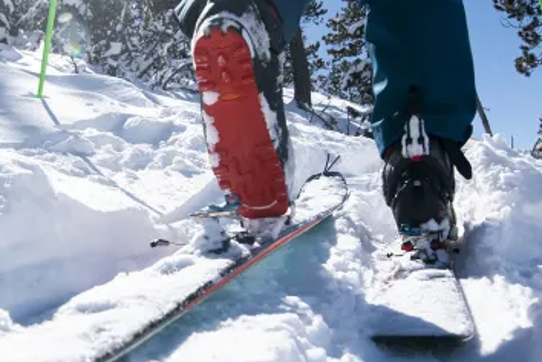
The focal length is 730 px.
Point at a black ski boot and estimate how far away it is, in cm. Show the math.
Position in the image: (423, 187)
Edges: (417, 115), (429, 255)
Apparent size = sqrt((429 - 417)^2 + (255 - 115)^2) = 141 px
Real size ≈ 25.8 cm
Depth = focal length * real size / apparent size = 730 * 25.8 / 141 = 133.6 cm
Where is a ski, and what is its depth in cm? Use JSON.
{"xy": [78, 325], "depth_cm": 103.5}
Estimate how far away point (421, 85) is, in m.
1.370
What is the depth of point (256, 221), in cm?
145.2
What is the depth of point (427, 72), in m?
1.368
